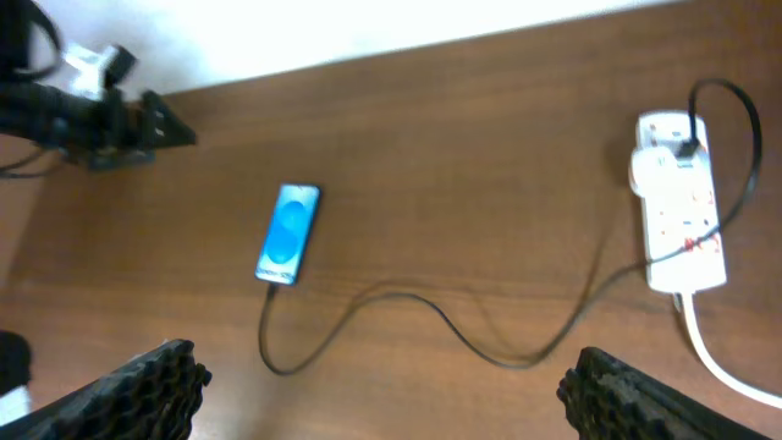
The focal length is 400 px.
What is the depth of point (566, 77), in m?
0.556
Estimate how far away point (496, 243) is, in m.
0.508
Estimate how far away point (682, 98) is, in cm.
49.1
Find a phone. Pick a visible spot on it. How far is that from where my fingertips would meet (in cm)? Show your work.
Where the fingertips would meet: at (386, 364), depth ≈ 9.5 cm
Phone: at (286, 236), depth ≈ 61.3 cm
Ahead = object depth - fingertip depth = 61.3 - 9.5 = 51.8 cm
Right of the fingertips ≈ -15.6 cm
Down from the fingertips ≈ -0.7 cm
Total distance = sqrt(ahead^2 + right^2 + down^2) = sqrt(51.8^2 + (-15.6)^2 + (-0.7)^2) = 54.1 cm
